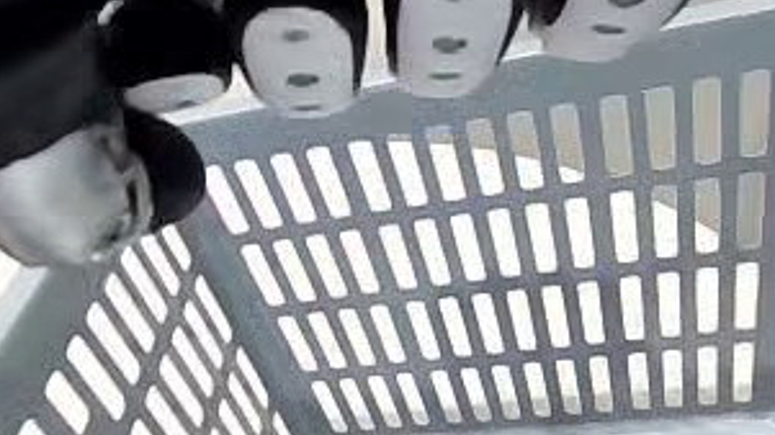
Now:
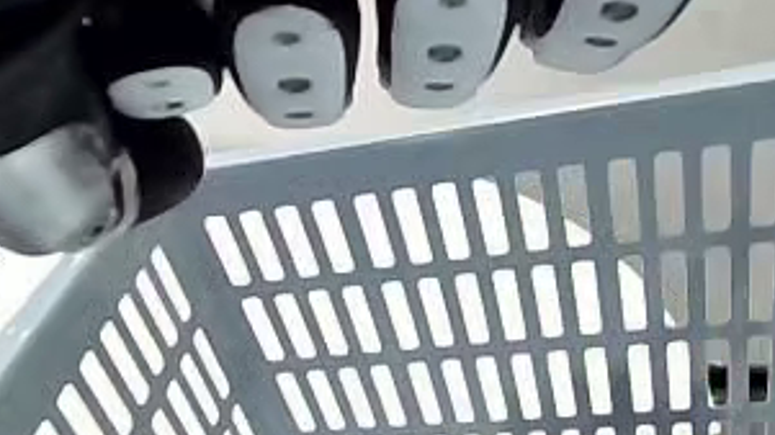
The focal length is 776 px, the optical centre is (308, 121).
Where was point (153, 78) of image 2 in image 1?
moved
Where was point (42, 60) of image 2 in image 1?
on the gripper
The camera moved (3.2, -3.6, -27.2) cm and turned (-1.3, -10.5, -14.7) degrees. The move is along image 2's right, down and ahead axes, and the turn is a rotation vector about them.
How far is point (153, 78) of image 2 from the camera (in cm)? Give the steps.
In image 1: it moved, so can't triangulate
Estimated depth ≈ 8.9 cm
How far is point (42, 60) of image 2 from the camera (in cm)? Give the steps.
In image 1: it moves with the camera, so can't triangulate
Estimated depth ≈ 7.2 cm
